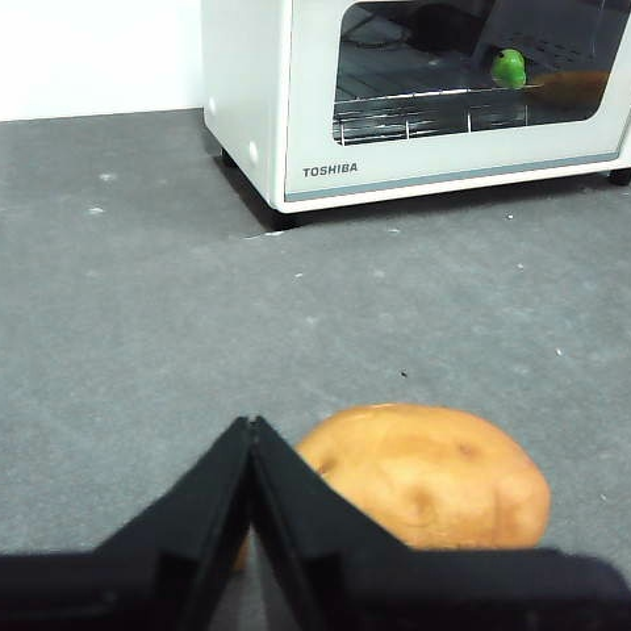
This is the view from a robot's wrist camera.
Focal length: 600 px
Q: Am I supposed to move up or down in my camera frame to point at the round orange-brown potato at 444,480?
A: down
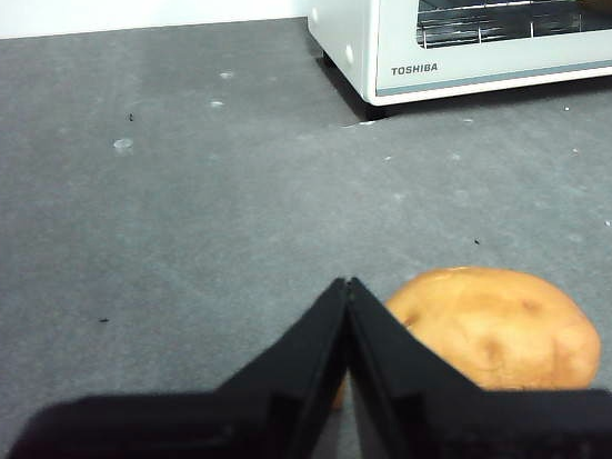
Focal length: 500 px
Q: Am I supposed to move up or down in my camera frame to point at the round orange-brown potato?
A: down
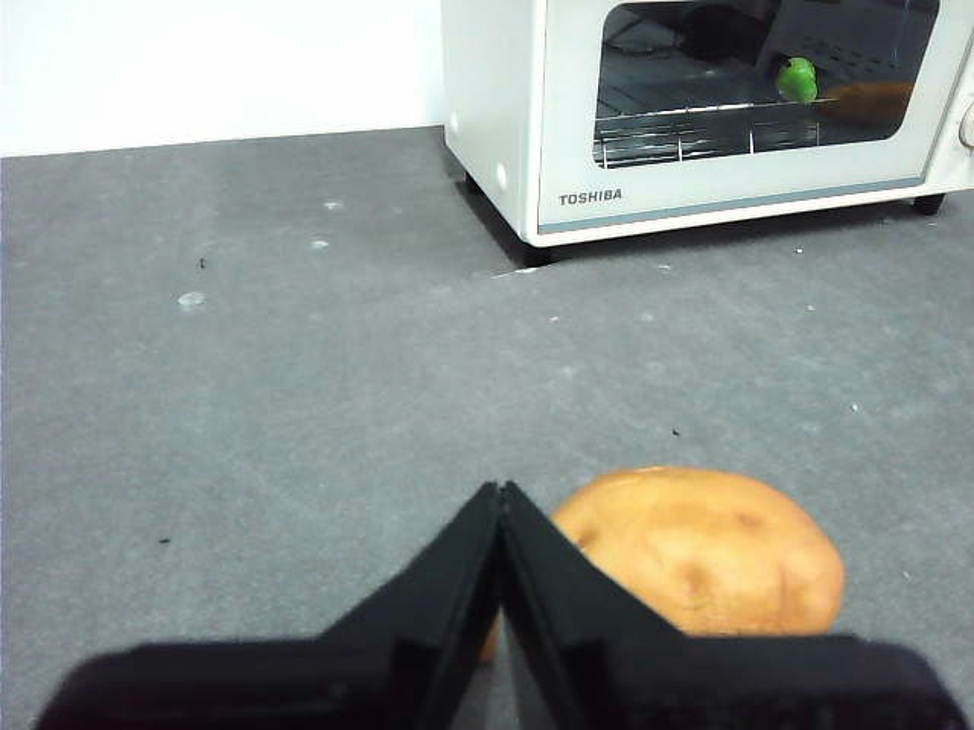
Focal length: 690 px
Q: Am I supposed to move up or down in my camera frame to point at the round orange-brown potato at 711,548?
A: down
